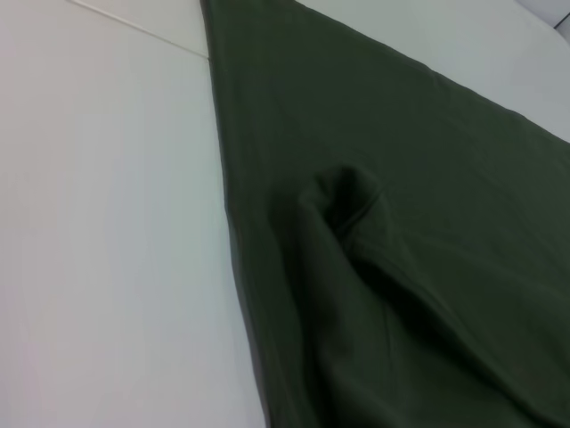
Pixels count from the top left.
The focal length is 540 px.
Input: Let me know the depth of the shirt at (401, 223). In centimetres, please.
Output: 33cm
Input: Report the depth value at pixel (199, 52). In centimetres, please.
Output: 32cm
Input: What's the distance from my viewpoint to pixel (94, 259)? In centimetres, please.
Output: 20cm
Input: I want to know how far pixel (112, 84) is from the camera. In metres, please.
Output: 0.26m
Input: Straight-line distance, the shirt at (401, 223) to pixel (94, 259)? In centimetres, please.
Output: 19cm
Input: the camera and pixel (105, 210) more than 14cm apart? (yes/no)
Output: Yes
